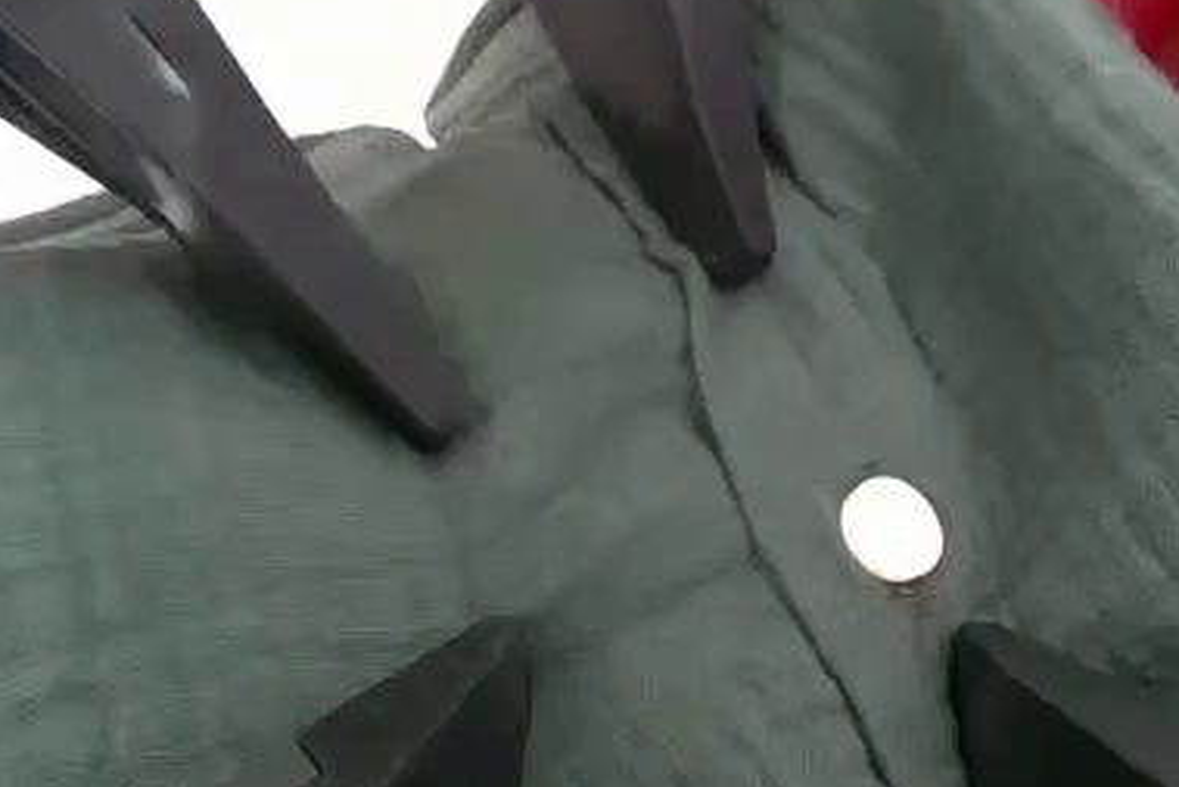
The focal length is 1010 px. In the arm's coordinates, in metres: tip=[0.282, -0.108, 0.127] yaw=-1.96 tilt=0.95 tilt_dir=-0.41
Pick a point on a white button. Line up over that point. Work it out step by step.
White button: pixel (891, 524)
Spot straight below the gripper: (739, 664)
Offset right in the picture ≈ 0.017 m
Offset up in the picture ≈ 0.016 m
Picture right, in the arm's axes = (cos(yaw), sin(yaw)) = (cos(-1.96), sin(-1.96)) = (-0.379, -0.925)
Picture up, in the arm's axes = (-sin(yaw), cos(yaw)) = (0.925, -0.379)
Move = offset right · picture right + offset up · picture up = 0.017 · (-0.379, -0.925) + 0.016 · (0.925, -0.379) = (0.008, -0.022) m
Goal = tip + move = (0.282, -0.108) + (0.008, -0.022) = (0.290, -0.130) m
Distance to move = √(0.008² + (-0.022)²) = 0.023 m
Lined up already (within 0.02 m)? 0.023 ≥ 0.02, so no
